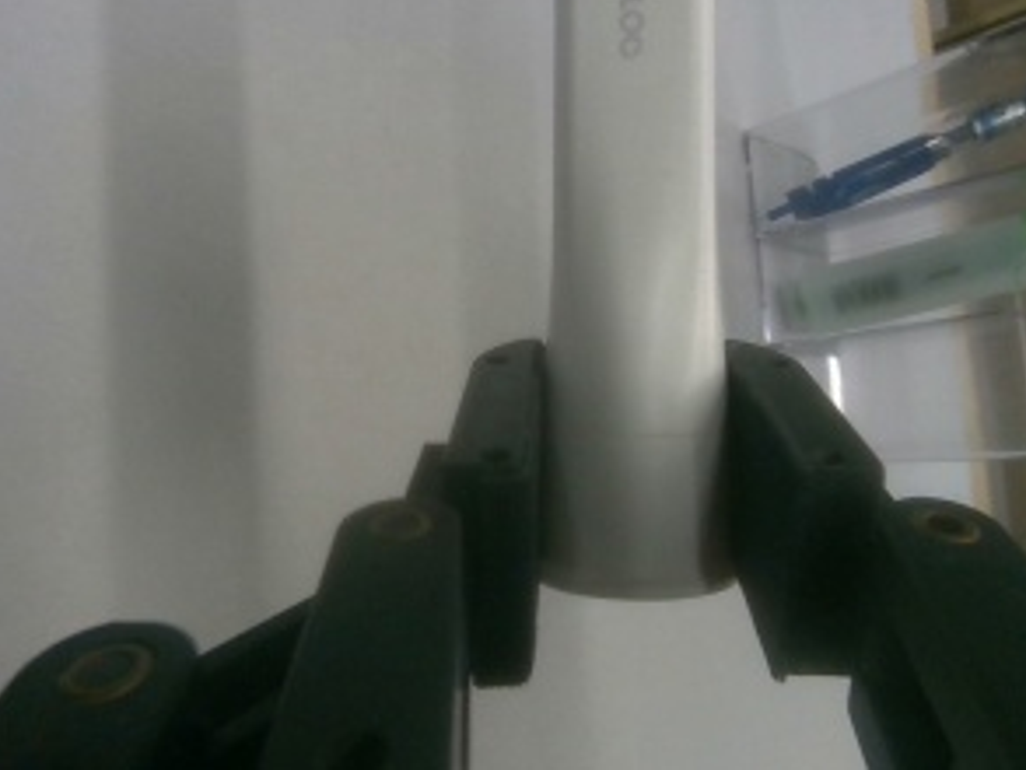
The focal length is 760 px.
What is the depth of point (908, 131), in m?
0.241
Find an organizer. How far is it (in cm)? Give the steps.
Location: (975, 372)
Opposite edges: (912, 67), (964, 455)
Apparent size = √((964 − 912)² + (455 − 67)²) = 391 px
Actual size ≈ 12.3 cm
Depth = focal length × actual size / apparent size = 760 × 12.3 / 391 = 23.9 cm
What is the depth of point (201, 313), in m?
0.142
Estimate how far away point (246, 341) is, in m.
0.147
